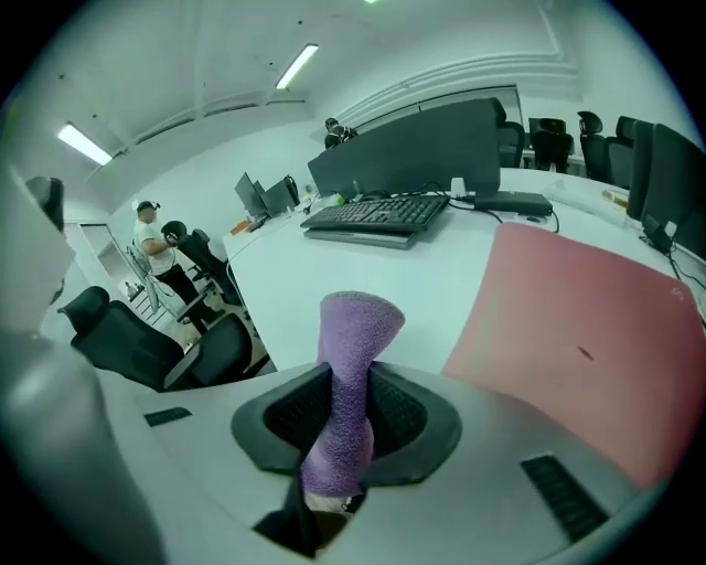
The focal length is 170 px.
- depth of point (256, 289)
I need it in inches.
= 13.8
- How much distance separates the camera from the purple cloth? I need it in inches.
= 3.5
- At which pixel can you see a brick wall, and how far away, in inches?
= not in this picture
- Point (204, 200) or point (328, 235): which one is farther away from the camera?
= point (204, 200)
